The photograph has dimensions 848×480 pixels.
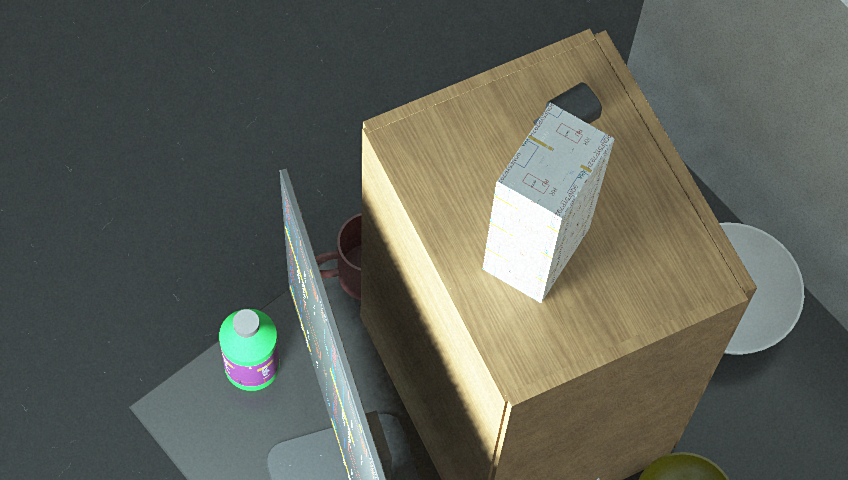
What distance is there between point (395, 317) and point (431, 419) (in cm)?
13.2

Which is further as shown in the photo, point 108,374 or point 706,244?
point 108,374

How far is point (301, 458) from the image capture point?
2262mm

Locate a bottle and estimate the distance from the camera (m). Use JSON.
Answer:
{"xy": [249, 349], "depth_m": 2.204}

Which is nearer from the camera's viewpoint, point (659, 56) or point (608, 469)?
point (608, 469)

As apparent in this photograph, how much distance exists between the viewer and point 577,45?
1926 mm

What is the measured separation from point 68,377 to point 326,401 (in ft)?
3.892

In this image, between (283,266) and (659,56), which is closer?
(659,56)

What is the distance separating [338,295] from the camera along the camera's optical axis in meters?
2.358

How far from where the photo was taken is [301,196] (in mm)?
3392

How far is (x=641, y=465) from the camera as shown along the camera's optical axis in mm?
2254

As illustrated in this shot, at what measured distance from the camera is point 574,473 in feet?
6.989

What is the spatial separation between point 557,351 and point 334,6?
1861 mm

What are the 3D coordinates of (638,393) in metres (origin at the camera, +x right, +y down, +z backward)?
(0.218, 0.156, -1.945)

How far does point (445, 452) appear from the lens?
7.119ft

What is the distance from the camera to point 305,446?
2.268 metres

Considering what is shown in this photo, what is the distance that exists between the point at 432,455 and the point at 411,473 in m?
0.033

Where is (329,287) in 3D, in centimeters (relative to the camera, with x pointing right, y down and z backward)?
(-11.7, 5.9, -236.2)
